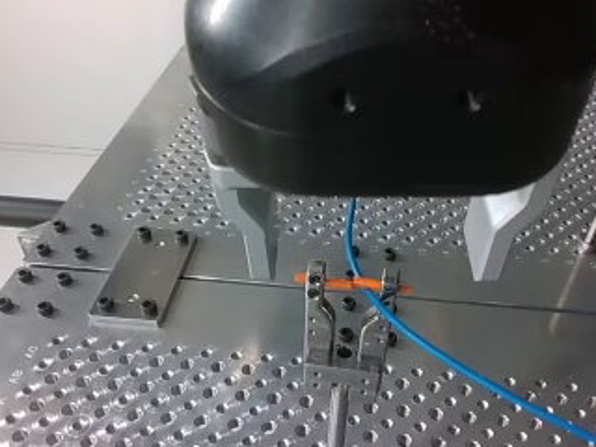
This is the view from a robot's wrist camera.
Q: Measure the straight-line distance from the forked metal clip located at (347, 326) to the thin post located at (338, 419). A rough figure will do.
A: 14 cm.
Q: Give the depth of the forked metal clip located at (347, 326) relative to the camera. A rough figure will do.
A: 39 cm.
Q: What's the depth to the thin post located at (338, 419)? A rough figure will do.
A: 25 cm.
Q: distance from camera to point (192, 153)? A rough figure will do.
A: 58 cm.
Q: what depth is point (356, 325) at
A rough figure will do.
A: 40 cm.
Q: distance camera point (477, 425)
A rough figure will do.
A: 33 cm.
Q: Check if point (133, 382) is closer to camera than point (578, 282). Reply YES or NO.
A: YES.
